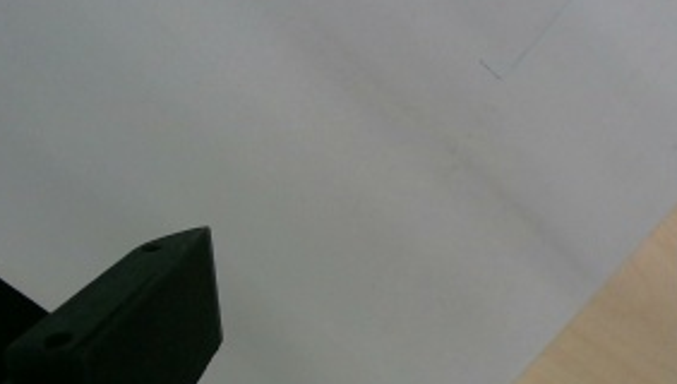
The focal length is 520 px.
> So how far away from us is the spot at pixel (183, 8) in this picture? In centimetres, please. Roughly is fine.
28
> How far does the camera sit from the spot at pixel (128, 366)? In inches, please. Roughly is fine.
3
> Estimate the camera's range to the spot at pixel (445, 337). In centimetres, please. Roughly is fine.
29
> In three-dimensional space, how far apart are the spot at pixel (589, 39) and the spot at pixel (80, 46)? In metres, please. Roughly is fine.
0.27
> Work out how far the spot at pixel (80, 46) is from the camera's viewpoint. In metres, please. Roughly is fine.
0.29
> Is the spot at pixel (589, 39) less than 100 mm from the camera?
No.
